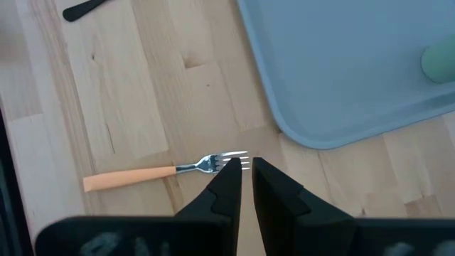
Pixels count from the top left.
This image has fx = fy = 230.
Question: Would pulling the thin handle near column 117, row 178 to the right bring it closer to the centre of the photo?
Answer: yes

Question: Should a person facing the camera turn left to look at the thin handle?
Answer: no

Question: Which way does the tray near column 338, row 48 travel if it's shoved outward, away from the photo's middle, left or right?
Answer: right

